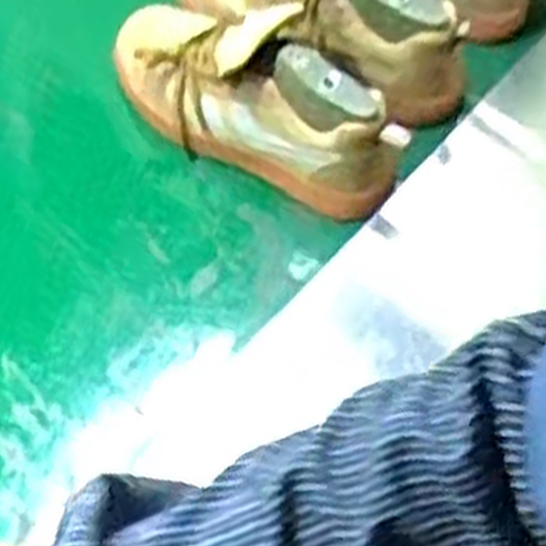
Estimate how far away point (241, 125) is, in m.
0.90
